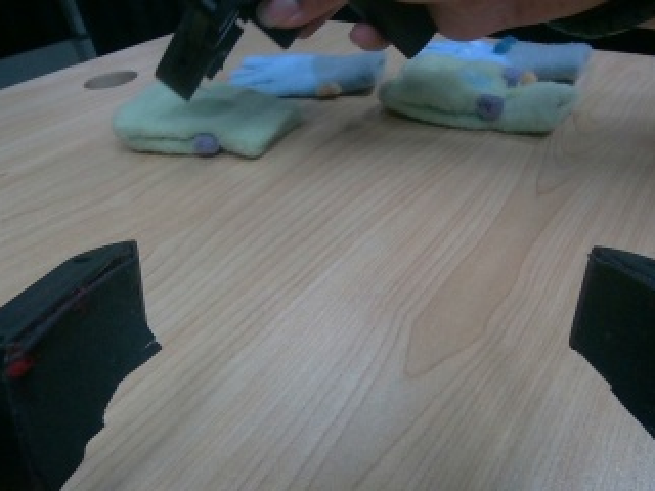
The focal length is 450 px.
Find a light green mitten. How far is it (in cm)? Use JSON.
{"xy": [234, 119], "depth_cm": 27.8}
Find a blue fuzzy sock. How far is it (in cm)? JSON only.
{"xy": [285, 76], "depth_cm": 35.5}
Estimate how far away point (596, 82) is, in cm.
32.4
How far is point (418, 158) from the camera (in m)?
0.26
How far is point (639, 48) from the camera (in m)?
0.39
